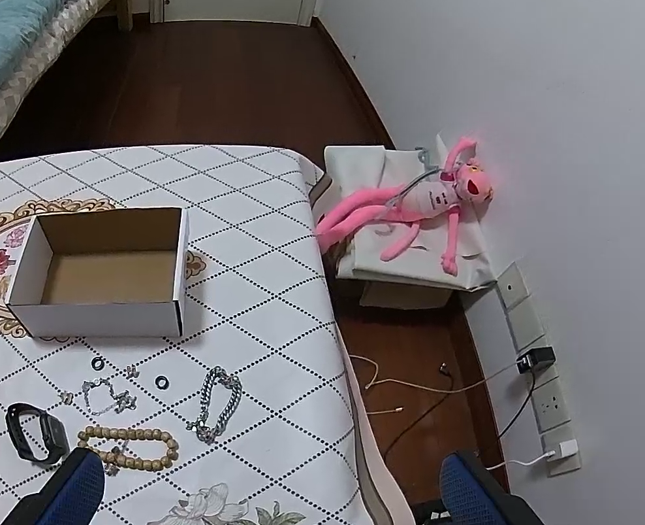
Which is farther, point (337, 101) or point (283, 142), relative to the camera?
point (337, 101)

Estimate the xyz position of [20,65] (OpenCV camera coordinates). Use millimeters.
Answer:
(-694, -532, 692)

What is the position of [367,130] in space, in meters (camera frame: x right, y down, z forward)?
(0.185, -0.529, 1.546)

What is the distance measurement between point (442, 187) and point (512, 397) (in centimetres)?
49.5

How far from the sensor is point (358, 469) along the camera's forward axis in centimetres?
37.8

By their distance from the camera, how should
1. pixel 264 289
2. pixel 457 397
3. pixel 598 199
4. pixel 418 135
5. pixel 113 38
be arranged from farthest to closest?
pixel 113 38 > pixel 418 135 > pixel 457 397 > pixel 598 199 > pixel 264 289

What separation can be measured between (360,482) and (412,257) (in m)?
0.596

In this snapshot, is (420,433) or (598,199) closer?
(598,199)

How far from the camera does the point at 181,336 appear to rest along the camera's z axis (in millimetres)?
396

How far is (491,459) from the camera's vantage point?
0.802 meters

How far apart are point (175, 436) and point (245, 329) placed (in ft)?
0.446

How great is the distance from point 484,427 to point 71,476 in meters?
0.957

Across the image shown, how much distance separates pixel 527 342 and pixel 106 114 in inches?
60.27

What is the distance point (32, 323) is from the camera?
13.01 inches

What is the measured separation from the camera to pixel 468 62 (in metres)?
0.902

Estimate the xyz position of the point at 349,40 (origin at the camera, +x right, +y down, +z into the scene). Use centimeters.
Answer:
(15.6, -105.7, 170.5)

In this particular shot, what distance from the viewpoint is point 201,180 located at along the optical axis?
54.3cm

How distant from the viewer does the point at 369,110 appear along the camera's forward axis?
154.1 cm

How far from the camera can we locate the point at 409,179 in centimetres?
104.3

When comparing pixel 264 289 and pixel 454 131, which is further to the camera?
pixel 454 131

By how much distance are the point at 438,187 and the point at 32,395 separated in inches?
34.48

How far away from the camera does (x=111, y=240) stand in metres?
0.423

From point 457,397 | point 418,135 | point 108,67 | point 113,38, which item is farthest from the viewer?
point 113,38
